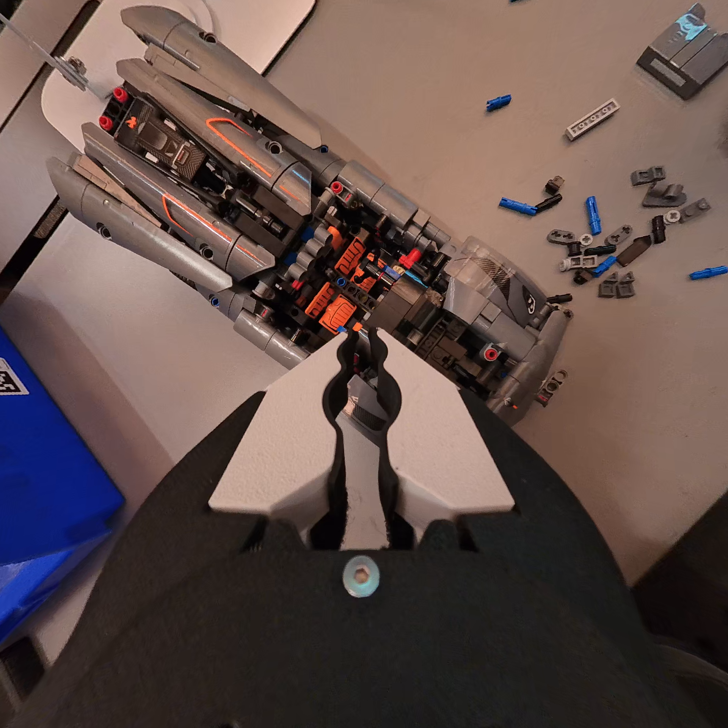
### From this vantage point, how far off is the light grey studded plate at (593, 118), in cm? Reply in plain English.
From the viewpoint of this photo, the light grey studded plate at (593, 118) is 19.8 cm away.

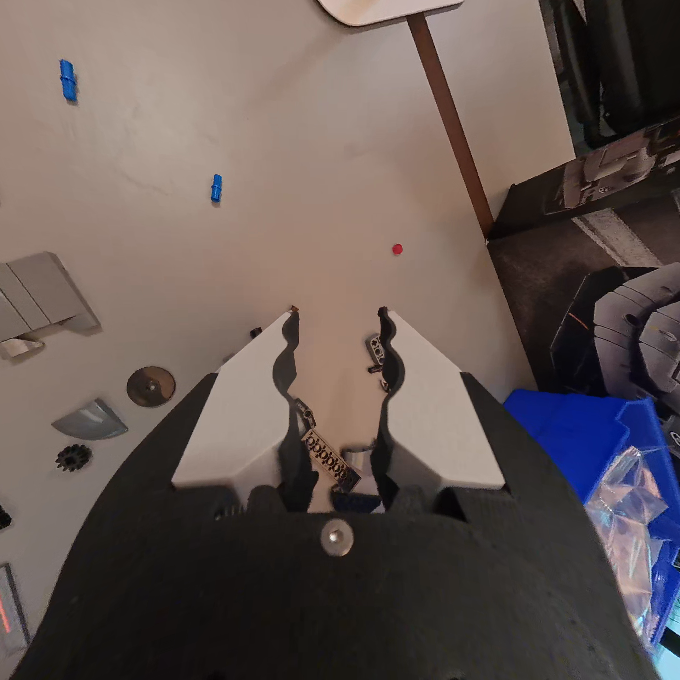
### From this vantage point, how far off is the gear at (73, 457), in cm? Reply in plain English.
From the viewpoint of this photo, the gear at (73, 457) is 15.2 cm away.

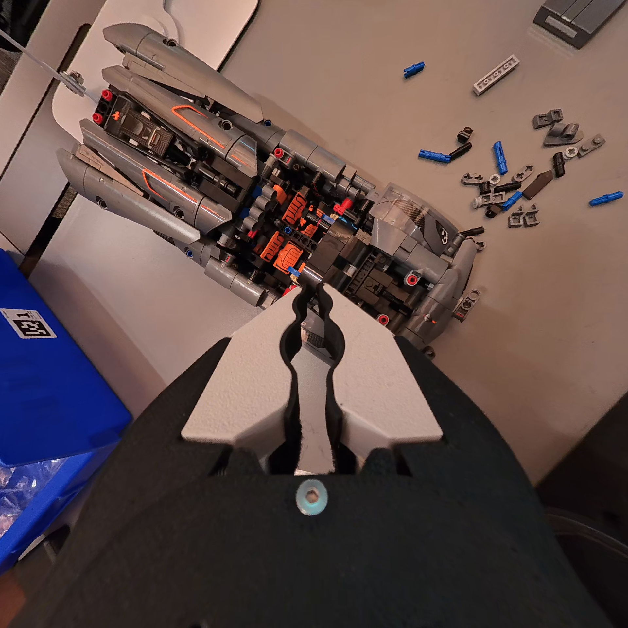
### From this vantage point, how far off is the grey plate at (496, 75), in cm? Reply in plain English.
From the viewpoint of this photo, the grey plate at (496, 75) is 19.8 cm away.

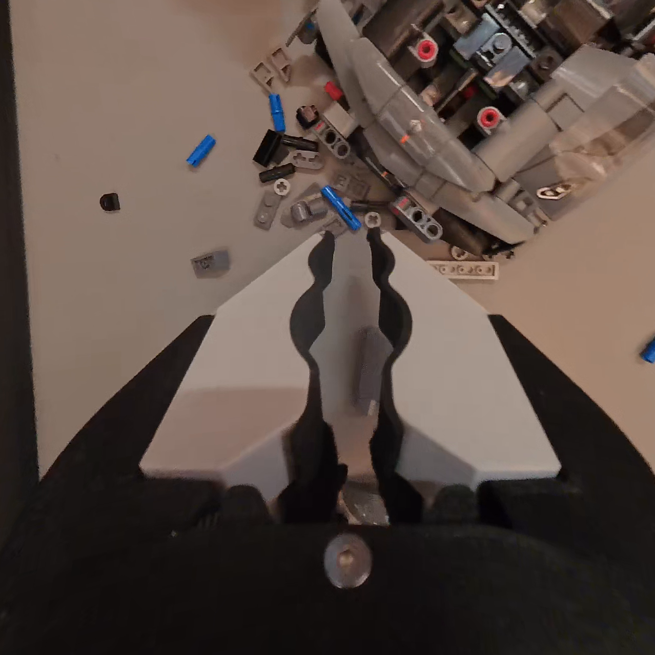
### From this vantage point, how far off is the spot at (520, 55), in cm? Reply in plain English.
From the viewpoint of this photo, the spot at (520, 55) is 13.2 cm away.

